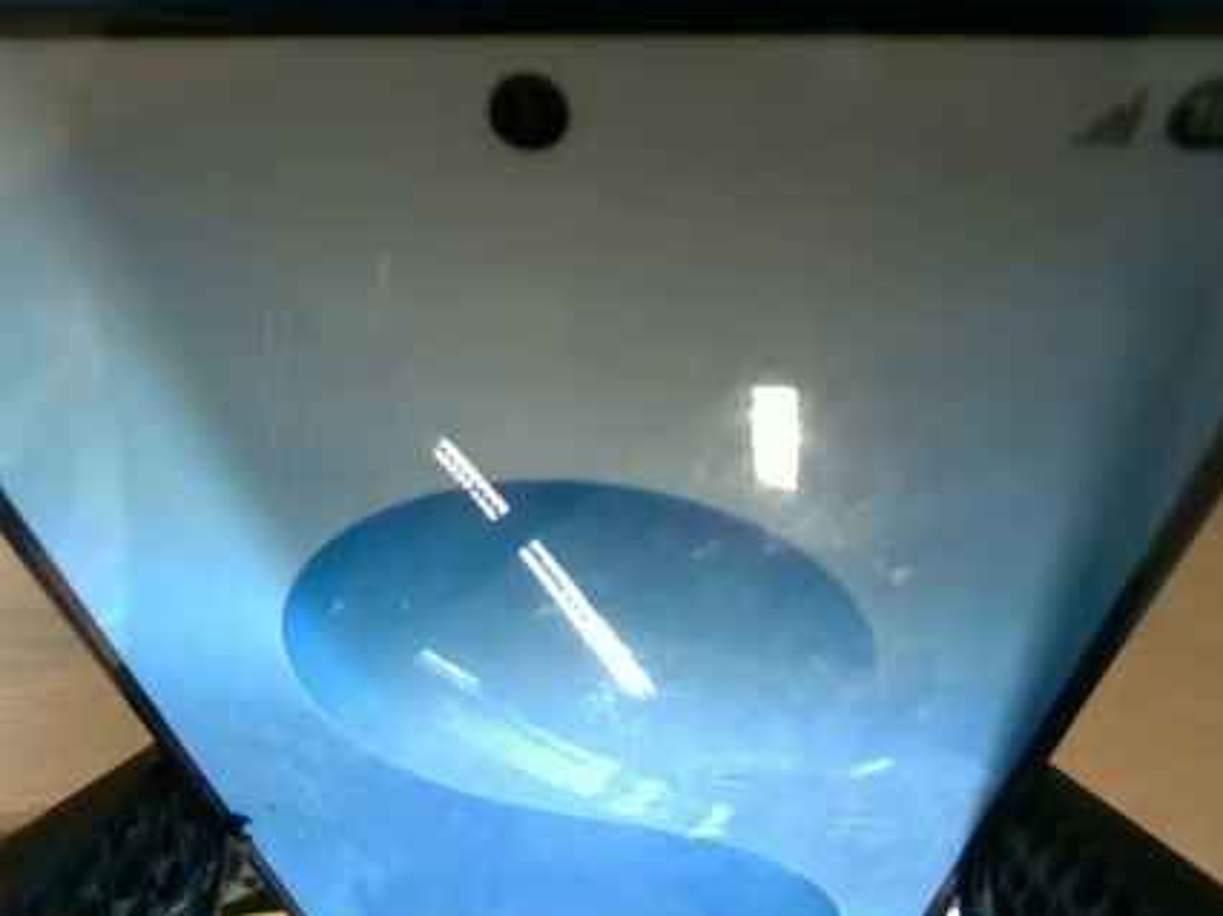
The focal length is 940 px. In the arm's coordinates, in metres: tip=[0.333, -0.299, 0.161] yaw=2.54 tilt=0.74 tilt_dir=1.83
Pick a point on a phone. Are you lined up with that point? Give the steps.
Phone: pixel (592, 368)
Where the gripper would land if lowered vertically: (595, 790)
Gap right in the image ≈ 0.005 m
Gap up in the image ≈ 0.054 m
Image right, in the arm's axes = (cos(yaw), sin(yaw)) = (cos(2.54), sin(2.54)) = (-0.824, 0.566)
Image up, in the arm's axes = (-sin(yaw), cos(yaw)) = (-0.566, -0.824)
Move = gap right × image right + gap up × image up = 0.005 × (-0.824, 0.566) + 0.054 × (-0.566, -0.824) = (-0.035, -0.042) m
New position = tip + move = (0.333, -0.299) + (-0.035, -0.042) = (0.298, -0.341) m
Length of the move = √((-0.035)² + (-0.042)²) = 0.055 m
Lined up (within 0.02 m)? 0.055 ≥ 0.02, so no
